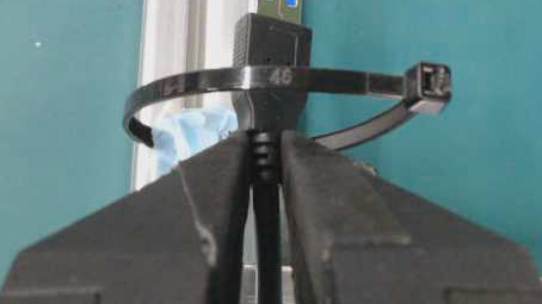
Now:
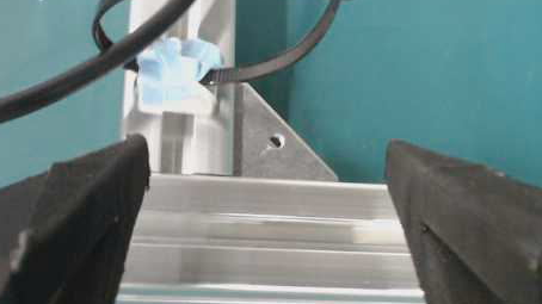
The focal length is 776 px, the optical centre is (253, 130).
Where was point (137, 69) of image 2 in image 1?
[152, 144]
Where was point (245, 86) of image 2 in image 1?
hidden
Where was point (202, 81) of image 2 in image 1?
hidden
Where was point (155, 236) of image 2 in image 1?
out of view
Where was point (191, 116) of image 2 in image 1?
hidden
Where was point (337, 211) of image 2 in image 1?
out of view
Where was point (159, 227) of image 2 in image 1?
out of view
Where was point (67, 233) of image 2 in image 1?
on the gripper
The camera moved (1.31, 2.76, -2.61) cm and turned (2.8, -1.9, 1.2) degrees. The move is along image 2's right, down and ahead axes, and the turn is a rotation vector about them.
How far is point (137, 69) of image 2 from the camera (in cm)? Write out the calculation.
In image 1: (152, 144)
Lens distortion: small
With the camera's turn undone = (152, 144) rotated by (-2.8, 1.9, -1.2) degrees = (179, 184)
Disparity in y = 184 - 69 = 115 px
Pixels from centre = 184 - 130 = 54 px
Depth = (focal length * move down - pixels from centre * move ahead) / disparity = (776 * 2.76 - 54 * (-2.61)) / 115 = (2141.76 - (-140.94)) / 115 = 2282.7 / 115 = 19.8 cm
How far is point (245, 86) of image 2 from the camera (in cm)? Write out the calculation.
In image 1: hidden, so can't triangulate
Estimated depth ≈ 21.5 cm
